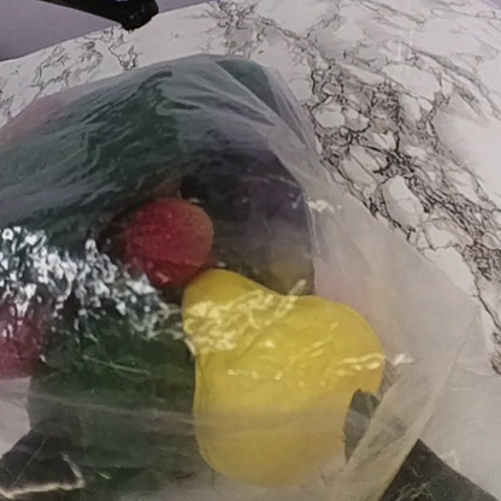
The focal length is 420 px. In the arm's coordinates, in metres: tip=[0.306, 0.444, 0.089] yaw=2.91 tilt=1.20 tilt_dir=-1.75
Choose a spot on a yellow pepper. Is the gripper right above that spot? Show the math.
Yellow pepper: at (298, 404)
Where the gripper would land: (236, 467)
Offset right in the picture ≈ 0.024 m
Offset up in the picture ≈ 0.011 m
Picture right, in the arm's axes = (cos(yaw), sin(yaw)) = (cos(2.91), sin(2.91)) = (-0.973, 0.230)
Picture up, in the arm's axes = (-sin(yaw), cos(yaw)) = (-0.230, -0.973)
Move = offset right · picture right + offset up · picture up = 0.024 · (-0.973, 0.230) + 0.011 · (-0.230, -0.973) = (-0.026, -0.005) m
Goal = tip + move = (0.306, 0.444) + (-0.026, -0.005) = (0.280, 0.439) m
Distance to move = √((-0.026)² + (-0.005)²) = 0.026 m
Lined up (within 0.02 m)? 0.026 ≥ 0.02, so no
